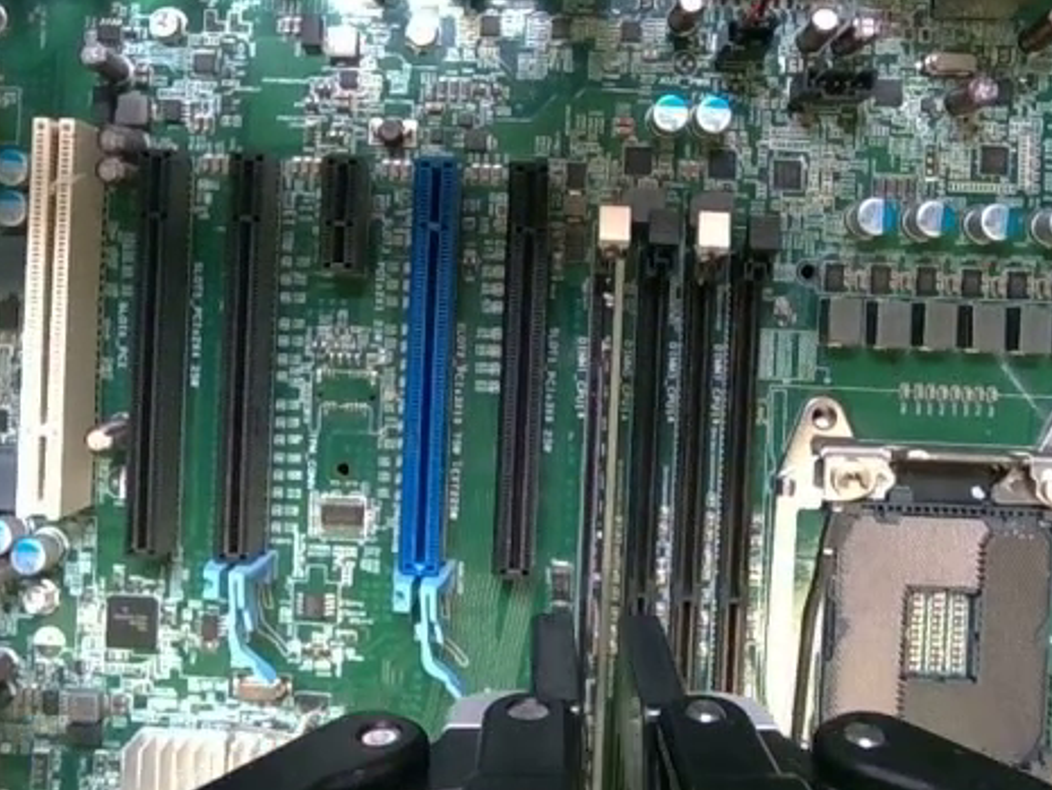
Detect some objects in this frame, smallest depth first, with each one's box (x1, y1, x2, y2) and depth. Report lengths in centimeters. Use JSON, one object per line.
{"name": "silver cylindrical capacitor", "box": [830, 16, 880, 57], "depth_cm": 18.7}
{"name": "silver cylindrical capacitor", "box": [941, 75, 1000, 118], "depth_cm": 18.8}
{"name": "white PCI slot", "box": [16, 118, 104, 521], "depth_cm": 18.8}
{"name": "silver cylindrical capacitor", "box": [794, 7, 842, 54], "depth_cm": 18.8}
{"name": "silver cylindrical capacitor", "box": [903, 199, 955, 242], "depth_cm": 19.1}
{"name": "silver cylindrical capacitor", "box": [79, 43, 133, 84], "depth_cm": 19.1}
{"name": "silver cylindrical capacitor", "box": [846, 197, 898, 240], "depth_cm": 19.1}
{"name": "black PCIe slot", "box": [493, 161, 550, 577], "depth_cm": 19.2}
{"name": "black PCIe slot", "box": [124, 152, 192, 557], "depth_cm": 19.3}
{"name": "blue PCIe slot", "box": [396, 158, 462, 607], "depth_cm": 19.4}
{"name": "black PCIe slot", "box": [217, 154, 278, 557], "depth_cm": 19.4}
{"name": "silver cylindrical capacitor", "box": [9, 527, 68, 577], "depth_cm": 19.5}

